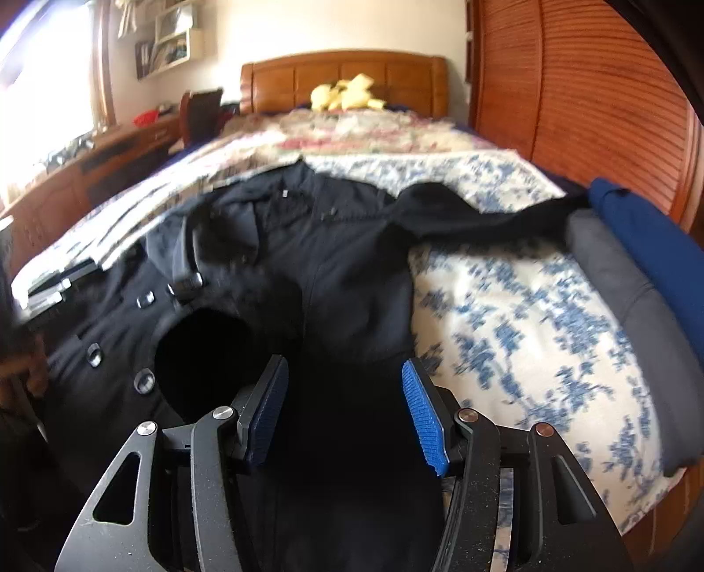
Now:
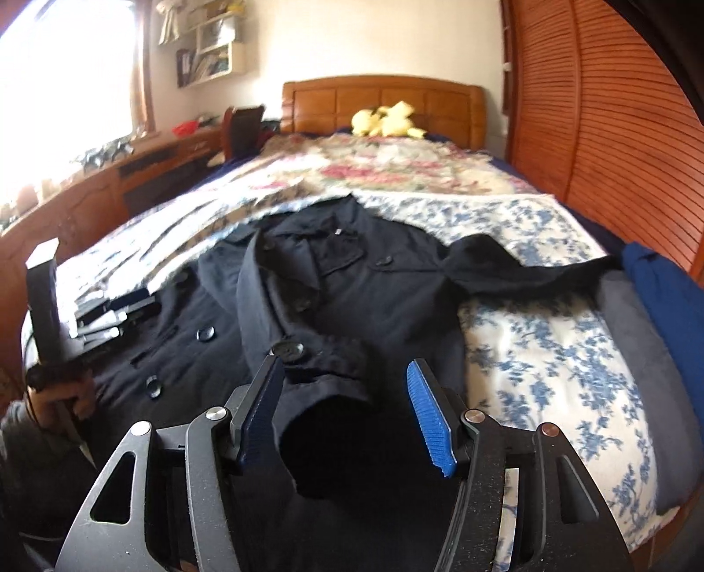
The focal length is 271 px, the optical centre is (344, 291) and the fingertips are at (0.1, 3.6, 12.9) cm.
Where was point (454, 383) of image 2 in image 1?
[398, 327]
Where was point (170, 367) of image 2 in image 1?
[111, 335]
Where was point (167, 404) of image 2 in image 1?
[106, 372]
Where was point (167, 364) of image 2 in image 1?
[109, 333]
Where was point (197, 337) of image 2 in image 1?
[138, 304]
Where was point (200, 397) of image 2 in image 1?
[133, 361]
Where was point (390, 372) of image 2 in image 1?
[322, 316]
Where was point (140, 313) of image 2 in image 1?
[82, 280]
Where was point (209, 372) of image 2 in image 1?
[143, 335]
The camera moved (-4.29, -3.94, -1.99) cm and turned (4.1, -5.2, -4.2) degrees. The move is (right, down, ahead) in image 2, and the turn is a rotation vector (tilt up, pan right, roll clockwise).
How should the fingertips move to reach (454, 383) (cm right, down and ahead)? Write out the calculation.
Same point in image 1: (398, 327)
Lens distortion: too large to triangulate
Depth by eye ≈ 22.7 cm
Right of the camera ≈ 10.2 cm
Down from the camera ≈ 8.5 cm
From the fingertips = (right, down, depth) − fingertips = (10.2, 8.5, 22.7) − (0.1, 3.6, 12.9) = (10.1, 4.9, 9.8) cm
Between the fingers? no
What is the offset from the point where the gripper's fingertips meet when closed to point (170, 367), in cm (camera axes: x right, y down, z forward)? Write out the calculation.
Same point in image 1: (111, 335)
Lens distortion: too large to triangulate
Depth by eye ≈ 24.8 cm
Right of the camera ≈ -19.3 cm
Down from the camera ≈ 8.4 cm
From the fingertips = (right, down, depth) − fingertips = (-19.3, 8.4, 24.8) − (0.1, 3.6, 12.9) = (-19.4, 4.8, 11.9) cm
Between the fingers? no
